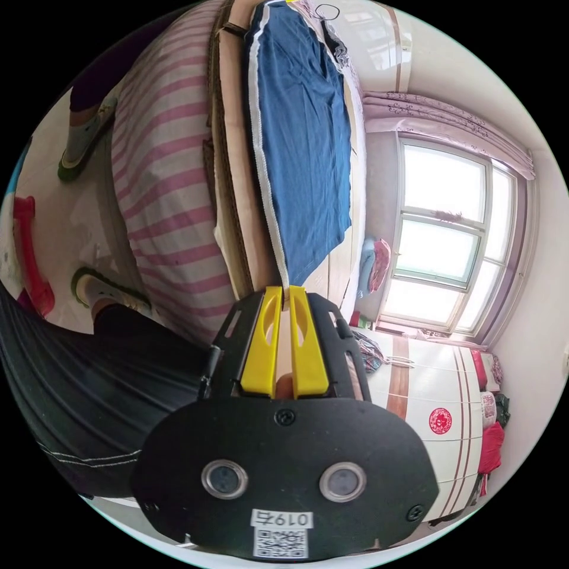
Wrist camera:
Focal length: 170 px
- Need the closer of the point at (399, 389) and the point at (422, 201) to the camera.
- The point at (399, 389), I think.
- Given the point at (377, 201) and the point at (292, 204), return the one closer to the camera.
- The point at (292, 204).
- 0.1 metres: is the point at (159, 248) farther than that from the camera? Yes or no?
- Yes
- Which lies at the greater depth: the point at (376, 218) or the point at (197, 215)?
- The point at (376, 218) is the farther one.
